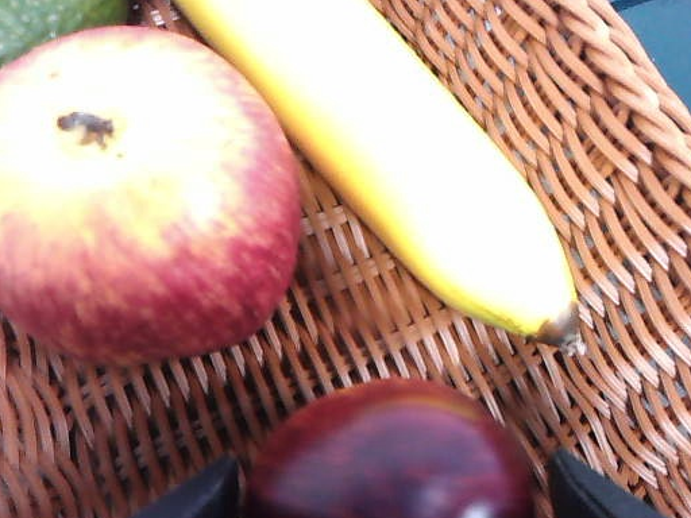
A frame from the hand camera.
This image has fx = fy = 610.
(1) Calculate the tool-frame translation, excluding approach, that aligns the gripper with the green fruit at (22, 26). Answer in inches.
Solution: left 3.4; up 3.4
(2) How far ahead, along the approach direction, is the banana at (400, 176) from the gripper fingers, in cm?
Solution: 4.5
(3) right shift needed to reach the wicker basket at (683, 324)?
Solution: yes
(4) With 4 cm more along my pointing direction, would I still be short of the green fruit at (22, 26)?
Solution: yes
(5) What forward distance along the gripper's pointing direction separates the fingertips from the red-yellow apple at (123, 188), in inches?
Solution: 0.3
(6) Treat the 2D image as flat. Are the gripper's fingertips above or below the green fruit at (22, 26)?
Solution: below
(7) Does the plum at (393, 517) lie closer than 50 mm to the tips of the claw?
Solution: yes
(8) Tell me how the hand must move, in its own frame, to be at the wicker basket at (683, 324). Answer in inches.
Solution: right 2.5; up 0.8; forward 1.1
